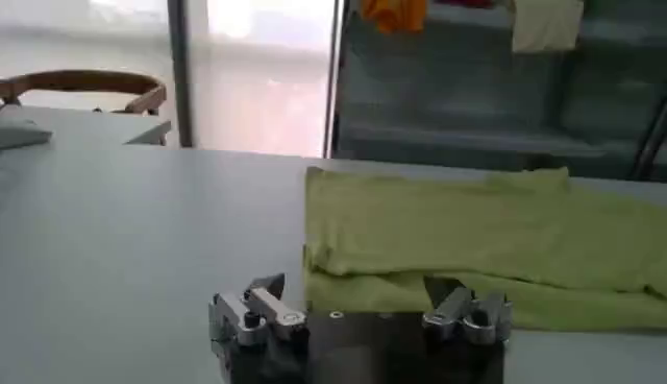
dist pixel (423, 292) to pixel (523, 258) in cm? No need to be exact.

13 centimetres

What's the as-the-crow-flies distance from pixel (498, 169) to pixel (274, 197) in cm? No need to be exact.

136 centimetres

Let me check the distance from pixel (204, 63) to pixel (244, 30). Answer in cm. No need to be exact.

23 centimetres

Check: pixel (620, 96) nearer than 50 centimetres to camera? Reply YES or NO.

NO

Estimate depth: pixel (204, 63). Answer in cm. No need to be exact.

155 centimetres

